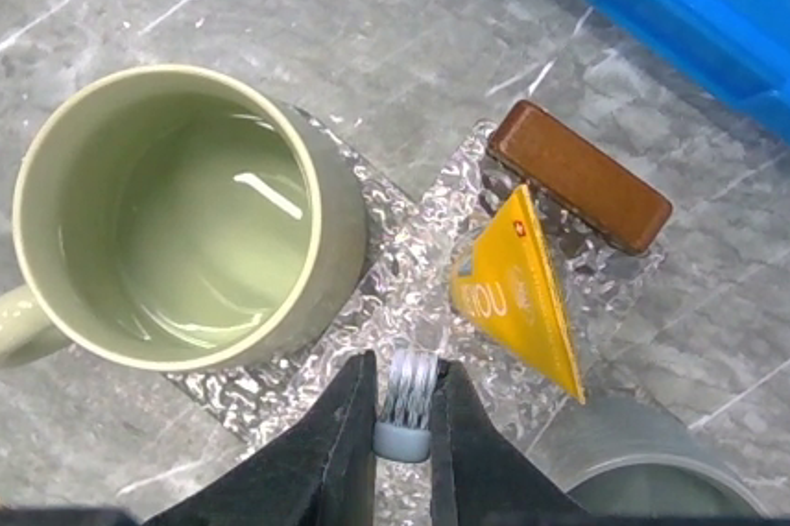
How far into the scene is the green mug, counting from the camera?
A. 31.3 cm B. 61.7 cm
A

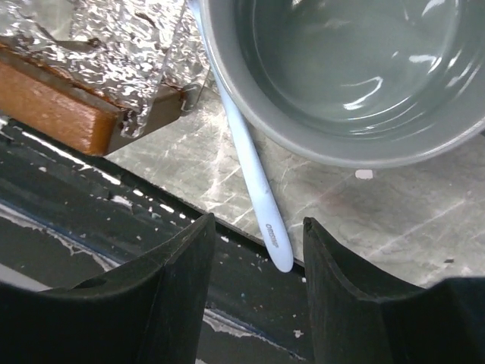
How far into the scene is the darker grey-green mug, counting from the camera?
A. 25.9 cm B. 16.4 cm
B

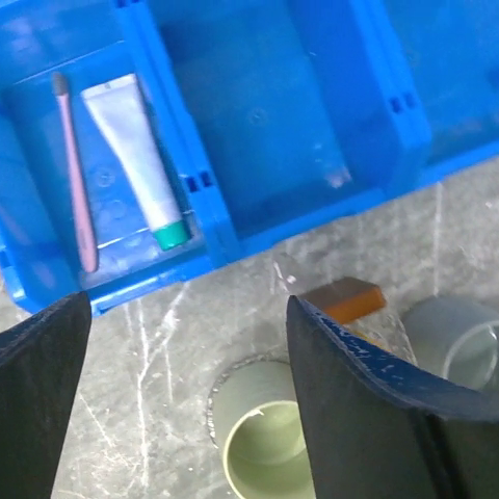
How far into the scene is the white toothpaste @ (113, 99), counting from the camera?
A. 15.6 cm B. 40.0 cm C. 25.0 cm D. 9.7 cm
B

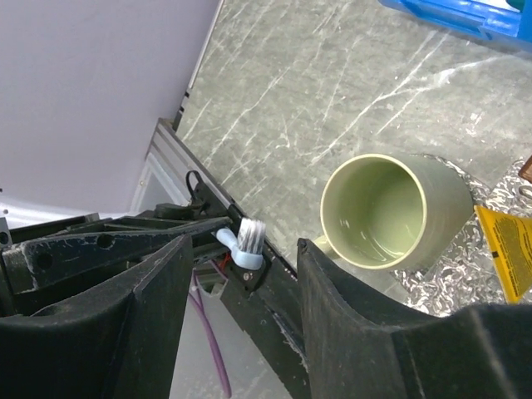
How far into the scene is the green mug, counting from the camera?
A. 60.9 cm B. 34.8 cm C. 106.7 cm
B

